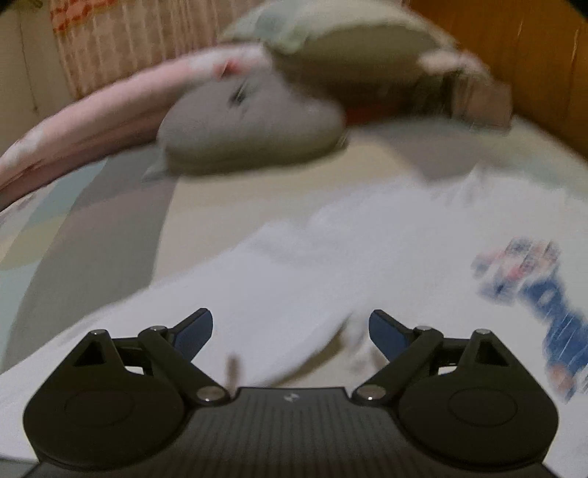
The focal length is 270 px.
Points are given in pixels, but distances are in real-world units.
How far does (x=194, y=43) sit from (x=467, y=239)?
226.3cm

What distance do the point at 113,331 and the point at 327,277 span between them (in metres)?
0.20

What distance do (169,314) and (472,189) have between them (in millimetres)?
390

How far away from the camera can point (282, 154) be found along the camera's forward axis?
0.39 metres

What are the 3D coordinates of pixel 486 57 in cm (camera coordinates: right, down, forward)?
(79.4, -77.2, 68.3)

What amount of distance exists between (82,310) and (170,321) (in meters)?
0.12

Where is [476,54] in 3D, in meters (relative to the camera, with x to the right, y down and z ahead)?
(0.782, -0.817, 0.724)

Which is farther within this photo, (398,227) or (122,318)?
(398,227)

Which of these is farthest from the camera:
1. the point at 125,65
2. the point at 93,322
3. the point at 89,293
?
the point at 125,65

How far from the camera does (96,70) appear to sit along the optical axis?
1408 millimetres

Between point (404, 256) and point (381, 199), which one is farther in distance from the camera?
point (381, 199)

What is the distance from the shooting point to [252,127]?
0.36m

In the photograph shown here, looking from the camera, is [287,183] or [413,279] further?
[287,183]

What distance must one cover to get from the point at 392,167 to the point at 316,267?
8.96 inches

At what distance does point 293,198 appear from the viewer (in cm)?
33.0

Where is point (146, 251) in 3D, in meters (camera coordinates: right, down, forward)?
(-0.161, 0.004, 0.277)

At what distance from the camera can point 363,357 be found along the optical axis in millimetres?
174

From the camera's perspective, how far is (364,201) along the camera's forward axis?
0.30m

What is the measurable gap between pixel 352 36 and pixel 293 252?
1.428ft

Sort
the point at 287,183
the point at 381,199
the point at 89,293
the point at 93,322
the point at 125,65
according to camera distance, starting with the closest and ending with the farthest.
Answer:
the point at 93,322 → the point at 89,293 → the point at 381,199 → the point at 287,183 → the point at 125,65

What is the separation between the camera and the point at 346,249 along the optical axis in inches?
9.98

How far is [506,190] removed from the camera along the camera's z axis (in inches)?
11.87

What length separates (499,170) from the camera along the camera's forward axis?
35.8 centimetres
